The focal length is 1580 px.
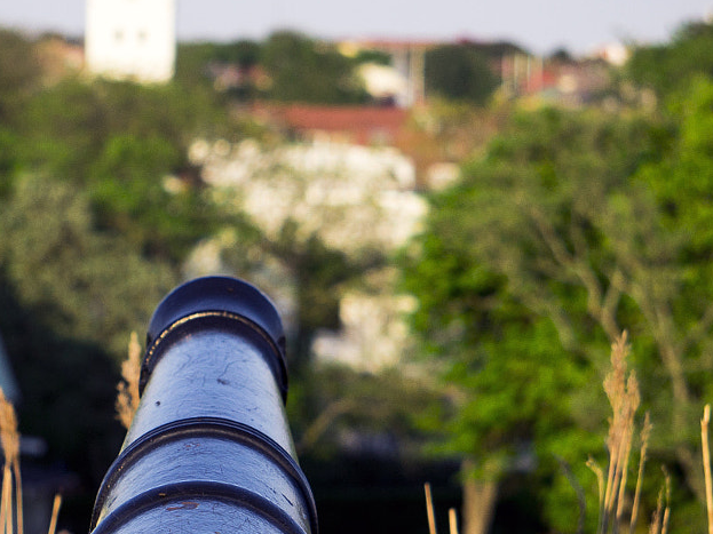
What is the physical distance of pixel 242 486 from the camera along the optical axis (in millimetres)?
2173

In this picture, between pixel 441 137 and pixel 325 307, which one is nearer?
pixel 325 307

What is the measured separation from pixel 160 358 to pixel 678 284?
20.5 metres

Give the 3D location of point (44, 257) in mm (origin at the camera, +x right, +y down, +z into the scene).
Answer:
(-6273, -194, 31363)

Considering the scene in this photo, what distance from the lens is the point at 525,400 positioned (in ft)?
82.8

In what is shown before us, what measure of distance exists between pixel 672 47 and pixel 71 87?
2040cm

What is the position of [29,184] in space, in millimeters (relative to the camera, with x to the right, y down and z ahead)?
(-6854, -1736, 32761)

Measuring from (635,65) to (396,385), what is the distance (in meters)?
24.0

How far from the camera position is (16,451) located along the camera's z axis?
3330mm

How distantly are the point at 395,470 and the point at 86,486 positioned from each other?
7003mm

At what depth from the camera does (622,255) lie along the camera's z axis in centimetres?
2277

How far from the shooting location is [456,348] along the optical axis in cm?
2688

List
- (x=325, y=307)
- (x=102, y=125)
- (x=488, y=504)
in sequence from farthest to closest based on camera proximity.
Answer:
(x=102, y=125) → (x=325, y=307) → (x=488, y=504)

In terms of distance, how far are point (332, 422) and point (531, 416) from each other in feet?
27.3

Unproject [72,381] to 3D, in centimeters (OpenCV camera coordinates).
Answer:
(-523, 210, 2873)

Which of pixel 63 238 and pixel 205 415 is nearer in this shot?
pixel 205 415

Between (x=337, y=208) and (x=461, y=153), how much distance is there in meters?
15.9

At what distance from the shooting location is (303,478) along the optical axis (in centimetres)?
250

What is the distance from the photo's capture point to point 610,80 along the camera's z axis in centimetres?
5651

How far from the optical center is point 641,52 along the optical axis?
54.6 m

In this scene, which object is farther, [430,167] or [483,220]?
[430,167]

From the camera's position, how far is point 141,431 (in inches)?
98.9

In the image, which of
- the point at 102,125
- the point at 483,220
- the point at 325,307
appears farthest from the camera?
the point at 102,125
